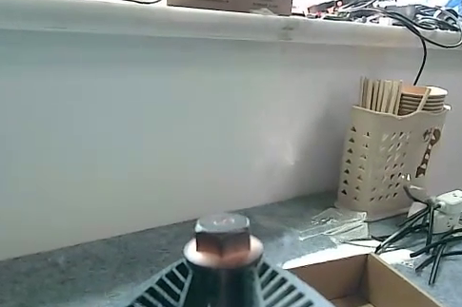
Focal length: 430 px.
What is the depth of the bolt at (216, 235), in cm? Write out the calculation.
True size ~ 1.4 cm
Edges: (196, 237), (249, 233)
Size in pixels = sqrt((249 - 196)**2 + (237 - 233)**2) = 53 px
Distance = focal length * true size / size in pixels = 430 * 1.4 / 53 = 11.4 cm
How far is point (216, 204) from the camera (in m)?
0.601
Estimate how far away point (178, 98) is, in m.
0.511
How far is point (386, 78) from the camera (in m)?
0.699
